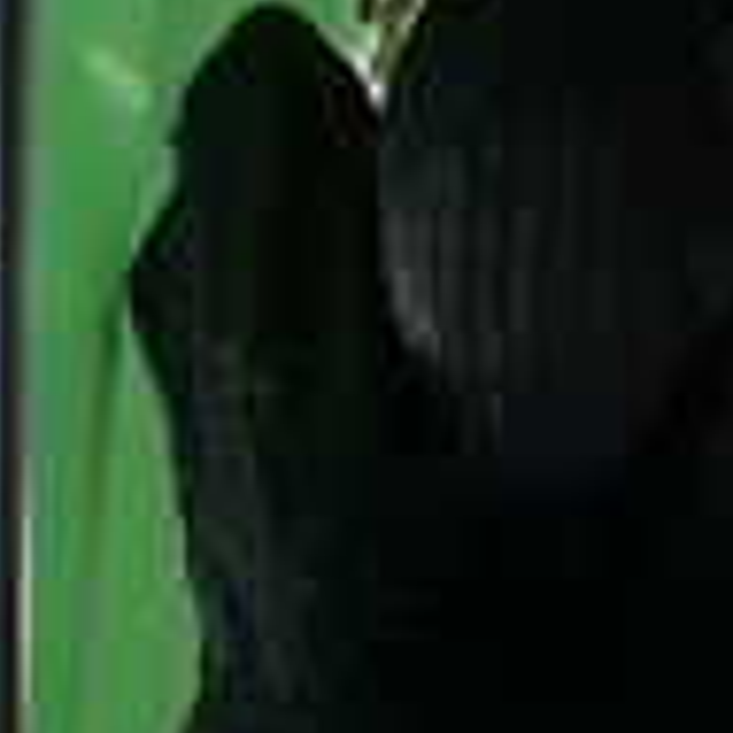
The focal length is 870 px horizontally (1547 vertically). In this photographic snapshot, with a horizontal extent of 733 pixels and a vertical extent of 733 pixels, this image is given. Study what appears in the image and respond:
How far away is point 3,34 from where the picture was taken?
1.071 ft

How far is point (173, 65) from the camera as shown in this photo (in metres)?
1.145

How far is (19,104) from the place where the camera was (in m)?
0.334

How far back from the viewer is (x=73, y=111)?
1090 mm

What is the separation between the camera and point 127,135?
1.134 meters
